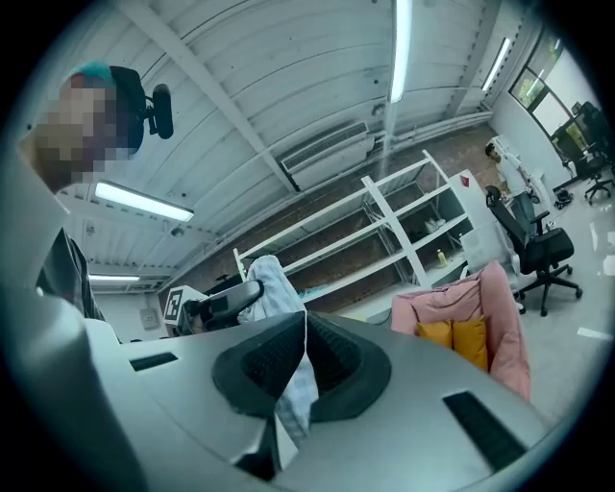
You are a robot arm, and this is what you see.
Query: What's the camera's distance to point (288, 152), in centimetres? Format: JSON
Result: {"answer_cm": 183.9}
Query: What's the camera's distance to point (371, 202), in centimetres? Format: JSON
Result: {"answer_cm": 211.8}
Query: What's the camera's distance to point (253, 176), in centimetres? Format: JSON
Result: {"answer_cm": 198.3}
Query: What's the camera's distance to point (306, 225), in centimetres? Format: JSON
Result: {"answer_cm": 184.8}
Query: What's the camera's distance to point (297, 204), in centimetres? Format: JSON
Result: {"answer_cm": 249.4}
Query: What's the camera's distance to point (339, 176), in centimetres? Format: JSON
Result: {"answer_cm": 221.3}
